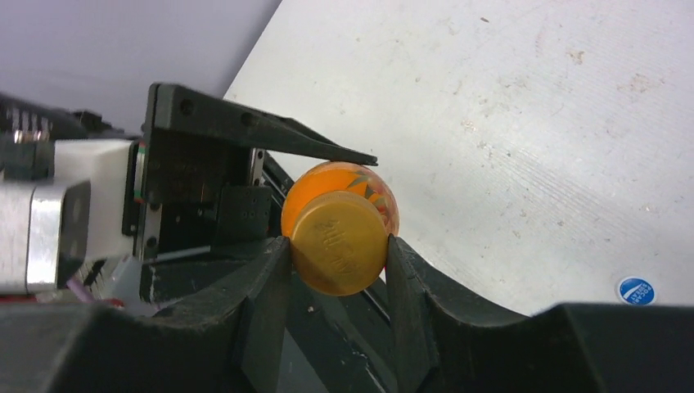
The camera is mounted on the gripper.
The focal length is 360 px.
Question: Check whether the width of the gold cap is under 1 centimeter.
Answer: Nope

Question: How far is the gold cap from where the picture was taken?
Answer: About 13.4 centimeters

